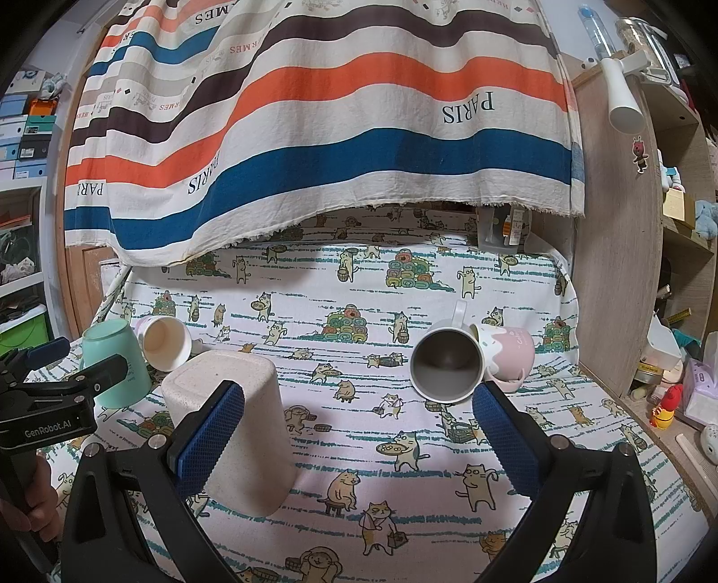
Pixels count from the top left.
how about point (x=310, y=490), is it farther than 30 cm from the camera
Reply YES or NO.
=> NO
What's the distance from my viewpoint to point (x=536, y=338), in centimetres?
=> about 40.2 cm
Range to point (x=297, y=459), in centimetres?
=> about 20.2 cm
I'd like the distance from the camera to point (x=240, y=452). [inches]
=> about 4.9 in
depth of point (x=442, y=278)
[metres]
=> about 0.422 m
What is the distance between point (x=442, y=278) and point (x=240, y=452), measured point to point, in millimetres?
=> about 376 mm
